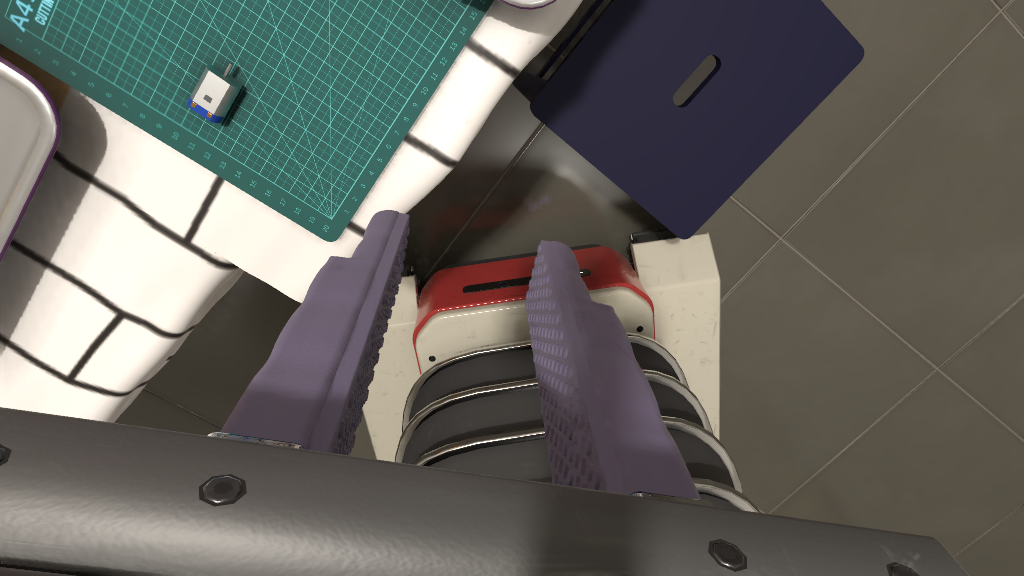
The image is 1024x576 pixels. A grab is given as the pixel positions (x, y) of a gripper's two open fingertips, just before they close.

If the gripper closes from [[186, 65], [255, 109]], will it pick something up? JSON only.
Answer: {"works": true}

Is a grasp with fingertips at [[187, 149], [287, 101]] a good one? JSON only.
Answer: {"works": false, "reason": "slips"}

